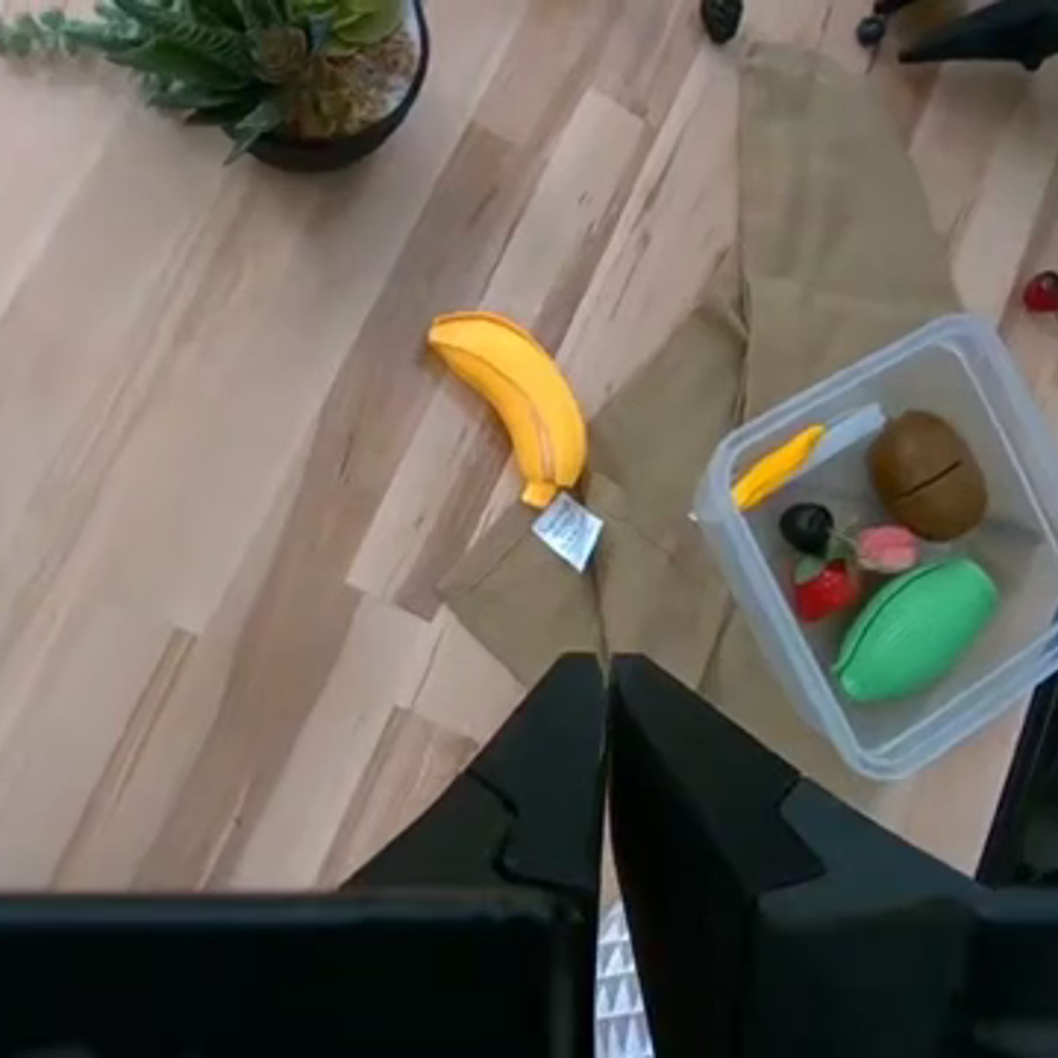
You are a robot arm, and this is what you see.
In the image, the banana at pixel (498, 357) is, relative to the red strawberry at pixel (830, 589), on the left.
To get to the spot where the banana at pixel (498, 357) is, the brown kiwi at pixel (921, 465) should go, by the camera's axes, 20 centimetres to the left, 5 centimetres up and 3 centimetres back.
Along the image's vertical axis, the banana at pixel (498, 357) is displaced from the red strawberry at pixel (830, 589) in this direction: up.
